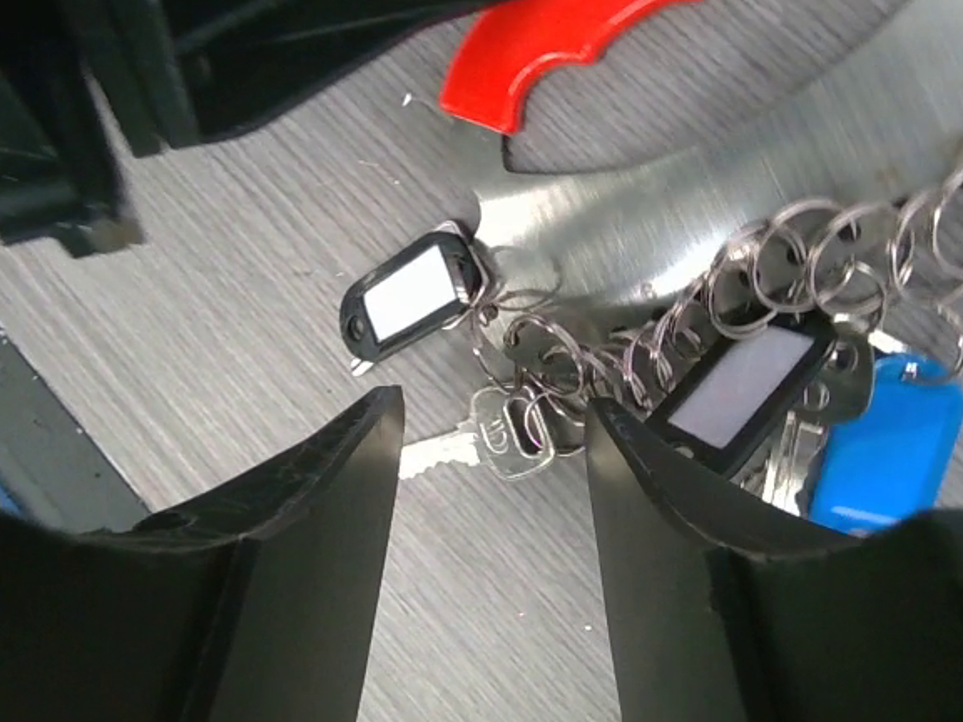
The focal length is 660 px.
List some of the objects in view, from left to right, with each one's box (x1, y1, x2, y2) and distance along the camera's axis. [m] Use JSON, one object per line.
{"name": "black key tag", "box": [339, 222, 490, 374], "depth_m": 0.164}
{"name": "silver key", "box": [400, 388, 555, 480], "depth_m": 0.171}
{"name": "metal key ring", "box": [503, 314, 587, 396], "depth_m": 0.155}
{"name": "black key tag", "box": [647, 313, 838, 480], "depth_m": 0.128}
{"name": "metal key ring", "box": [704, 222, 777, 341], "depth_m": 0.137}
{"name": "silver key", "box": [761, 411, 828, 516], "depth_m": 0.143}
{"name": "silver key", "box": [794, 326, 874, 428], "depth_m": 0.131}
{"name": "metal key ring", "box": [806, 202, 898, 318], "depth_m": 0.131}
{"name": "metal key ring", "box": [819, 261, 889, 331], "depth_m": 0.131}

